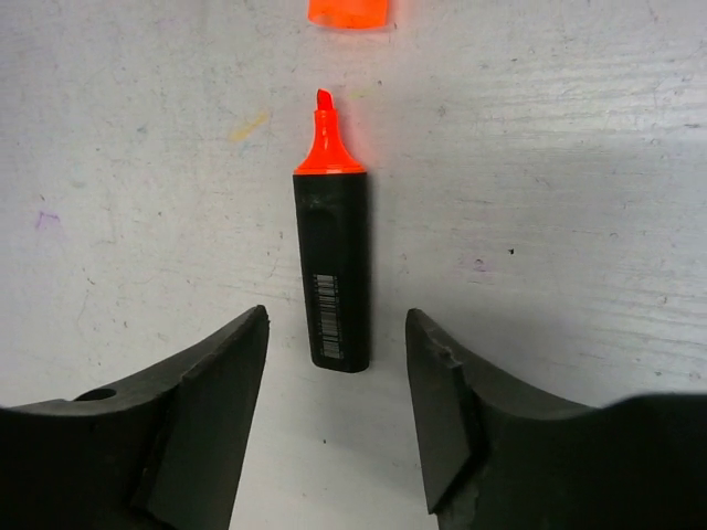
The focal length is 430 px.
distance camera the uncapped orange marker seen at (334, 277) 6.0 inches
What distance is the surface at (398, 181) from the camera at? 5.9 inches
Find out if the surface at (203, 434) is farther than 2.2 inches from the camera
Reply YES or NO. YES
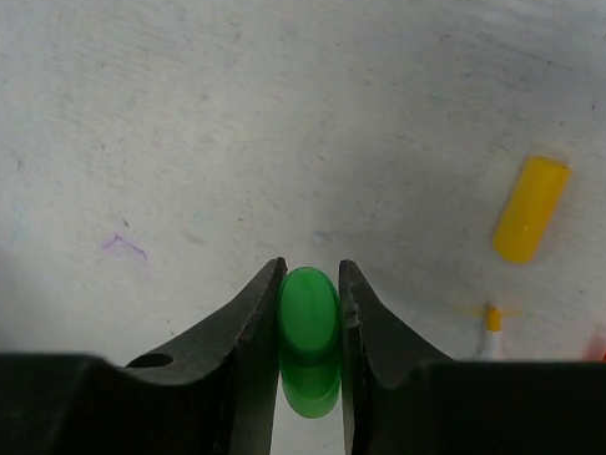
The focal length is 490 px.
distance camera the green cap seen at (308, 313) 5.1 inches
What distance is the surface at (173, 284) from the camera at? 8.7 inches
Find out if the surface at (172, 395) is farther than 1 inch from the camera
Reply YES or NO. YES
